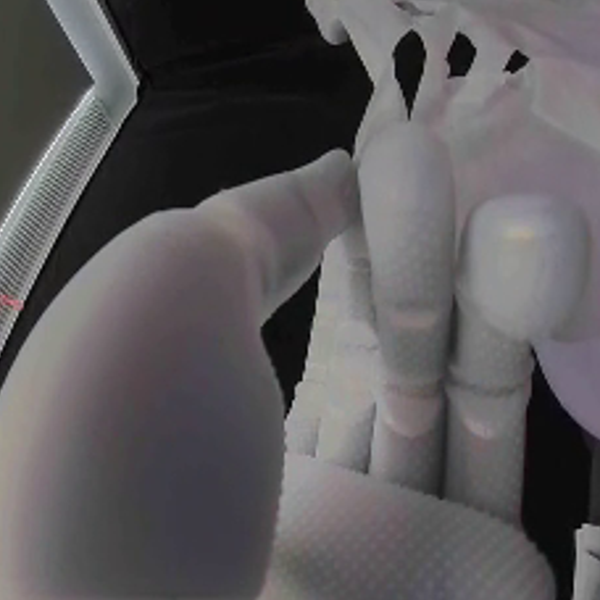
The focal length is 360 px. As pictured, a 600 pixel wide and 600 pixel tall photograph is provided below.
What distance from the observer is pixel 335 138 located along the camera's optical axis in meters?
0.974

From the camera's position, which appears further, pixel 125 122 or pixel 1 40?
pixel 125 122

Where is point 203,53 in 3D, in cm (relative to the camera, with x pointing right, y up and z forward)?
(-37.2, 80.8, 129.3)

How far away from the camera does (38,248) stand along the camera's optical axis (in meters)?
1.111

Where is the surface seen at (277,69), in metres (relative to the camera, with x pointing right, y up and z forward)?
(-0.066, 0.661, 1.186)

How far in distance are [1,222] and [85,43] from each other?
66.7 cm

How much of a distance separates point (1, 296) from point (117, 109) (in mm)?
798

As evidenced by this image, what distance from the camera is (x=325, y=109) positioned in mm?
1035

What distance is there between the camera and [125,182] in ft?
3.879

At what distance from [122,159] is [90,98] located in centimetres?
26.2

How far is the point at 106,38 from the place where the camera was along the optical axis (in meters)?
1.201

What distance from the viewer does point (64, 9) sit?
997 millimetres

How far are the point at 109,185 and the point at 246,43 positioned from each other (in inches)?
26.96

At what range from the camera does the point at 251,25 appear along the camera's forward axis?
1.161 meters

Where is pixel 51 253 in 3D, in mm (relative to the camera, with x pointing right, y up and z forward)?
(-944, 142, 1150)

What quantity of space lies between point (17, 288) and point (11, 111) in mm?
523

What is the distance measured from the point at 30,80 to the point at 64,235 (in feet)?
1.634

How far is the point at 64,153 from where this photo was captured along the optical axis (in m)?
1.148

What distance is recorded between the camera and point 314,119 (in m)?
1.028
